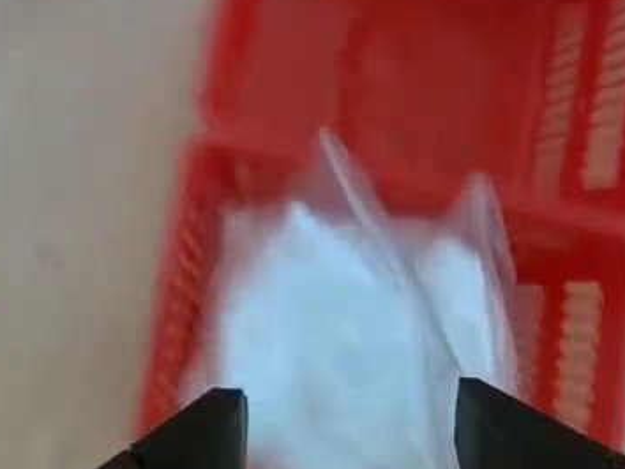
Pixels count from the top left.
(1) Work out how far the gripper fingertips are from the packets located at (343, 344). (in m) Answer in JSON.
Solution: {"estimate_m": 0.049}
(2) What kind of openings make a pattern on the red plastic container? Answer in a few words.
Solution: Rows of narrow slots
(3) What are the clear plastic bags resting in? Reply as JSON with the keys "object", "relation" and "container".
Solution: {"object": "clear plastic bags", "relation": "in", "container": "red plastic basket"}
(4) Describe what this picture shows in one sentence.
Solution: A blurry close-up shows clear plastic bags with something white inside, sitting in a red slotted plastic basket on a pale surface, with two dark gripper fingers at the bottom edge.
